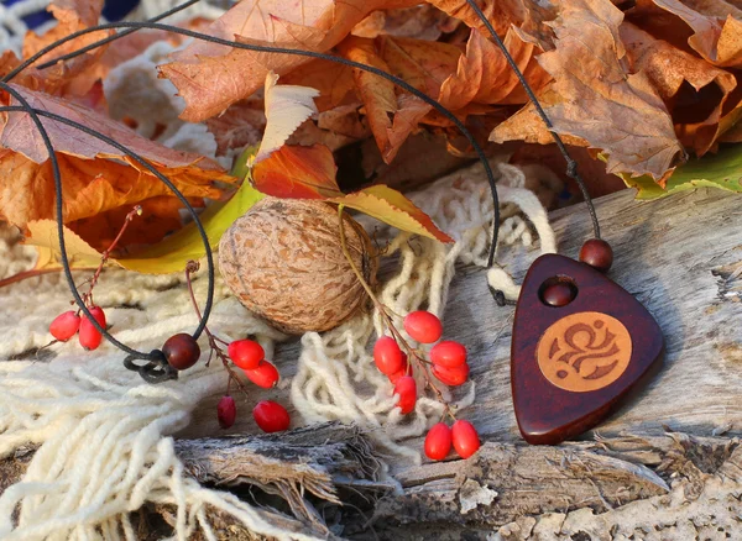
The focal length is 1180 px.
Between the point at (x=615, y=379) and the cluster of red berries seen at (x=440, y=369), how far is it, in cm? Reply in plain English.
Going straight from the cluster of red berries seen at (x=440, y=369) to the point at (x=615, y=379) covers 4 centimetres.

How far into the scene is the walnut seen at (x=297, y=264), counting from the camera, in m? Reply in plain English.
The walnut seen at (x=297, y=264) appears at a camera distance of 0.29 metres.

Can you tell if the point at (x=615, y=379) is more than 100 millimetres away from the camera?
yes

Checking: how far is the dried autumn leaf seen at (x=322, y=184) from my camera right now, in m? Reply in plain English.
The range from the camera to the dried autumn leaf seen at (x=322, y=184) is 0.30 metres.

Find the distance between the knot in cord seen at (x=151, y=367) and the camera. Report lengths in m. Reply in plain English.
The camera sees the knot in cord seen at (x=151, y=367) at a depth of 0.28 metres.

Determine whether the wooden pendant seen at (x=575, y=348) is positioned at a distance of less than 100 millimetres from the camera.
no

